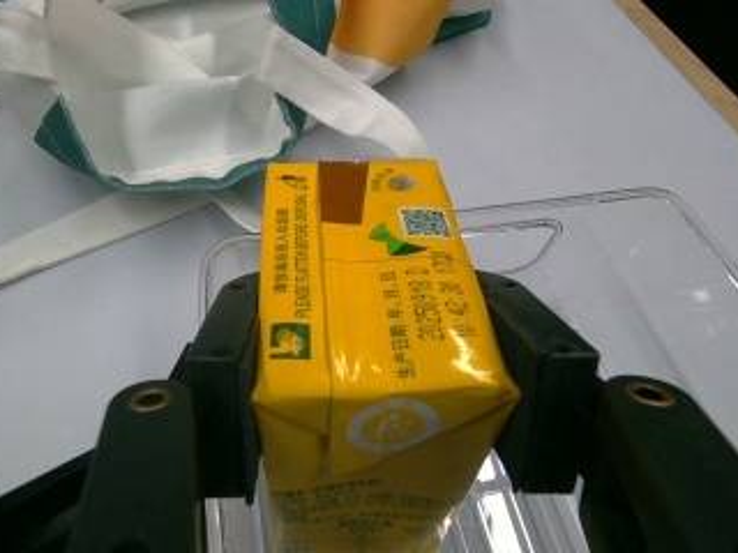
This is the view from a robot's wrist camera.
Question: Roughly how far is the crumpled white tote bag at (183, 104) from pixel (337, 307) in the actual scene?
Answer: 19.5 centimeters

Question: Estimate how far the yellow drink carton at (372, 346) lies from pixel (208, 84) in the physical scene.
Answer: 20.5 centimeters

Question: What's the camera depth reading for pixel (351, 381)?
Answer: 7.0 centimeters

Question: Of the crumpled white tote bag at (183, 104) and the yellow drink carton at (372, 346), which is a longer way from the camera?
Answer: The crumpled white tote bag

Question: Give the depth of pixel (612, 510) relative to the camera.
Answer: 6.8 centimeters

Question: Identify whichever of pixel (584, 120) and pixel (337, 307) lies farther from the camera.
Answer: Pixel (584, 120)

